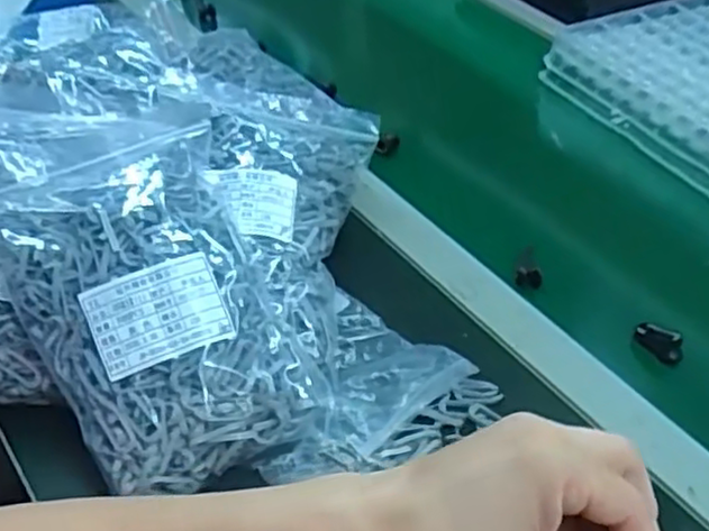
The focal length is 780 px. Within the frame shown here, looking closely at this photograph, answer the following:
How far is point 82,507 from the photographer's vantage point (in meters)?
0.36

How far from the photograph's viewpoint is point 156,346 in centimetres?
41.0

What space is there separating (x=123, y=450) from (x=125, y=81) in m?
0.31

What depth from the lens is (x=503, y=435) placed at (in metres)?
0.32

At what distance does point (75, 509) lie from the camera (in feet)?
1.17

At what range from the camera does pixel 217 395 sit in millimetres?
415

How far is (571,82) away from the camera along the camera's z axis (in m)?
0.77

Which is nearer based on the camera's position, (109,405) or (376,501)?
(376,501)

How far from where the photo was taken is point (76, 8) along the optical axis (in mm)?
788

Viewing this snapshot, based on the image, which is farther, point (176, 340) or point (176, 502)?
point (176, 340)

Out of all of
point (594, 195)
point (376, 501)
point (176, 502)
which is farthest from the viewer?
point (594, 195)

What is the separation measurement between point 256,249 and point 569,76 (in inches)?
16.69

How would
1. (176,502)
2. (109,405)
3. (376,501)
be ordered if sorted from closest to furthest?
(376,501) → (176,502) → (109,405)

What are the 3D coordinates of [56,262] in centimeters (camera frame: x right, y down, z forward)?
(-16.1, 0.1, 42.9)

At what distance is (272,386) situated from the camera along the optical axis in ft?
1.40

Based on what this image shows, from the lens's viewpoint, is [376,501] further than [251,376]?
No

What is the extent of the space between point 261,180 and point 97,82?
17.4cm

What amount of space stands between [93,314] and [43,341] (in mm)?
42

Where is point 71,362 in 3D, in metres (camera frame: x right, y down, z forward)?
(-0.154, 0.055, 0.420)

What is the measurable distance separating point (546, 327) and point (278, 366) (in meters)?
0.21

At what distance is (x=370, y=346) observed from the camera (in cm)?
51.3

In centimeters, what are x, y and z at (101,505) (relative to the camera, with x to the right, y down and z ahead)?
(-12.0, 11.5, 35.7)

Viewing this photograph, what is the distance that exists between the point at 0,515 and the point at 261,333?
161mm
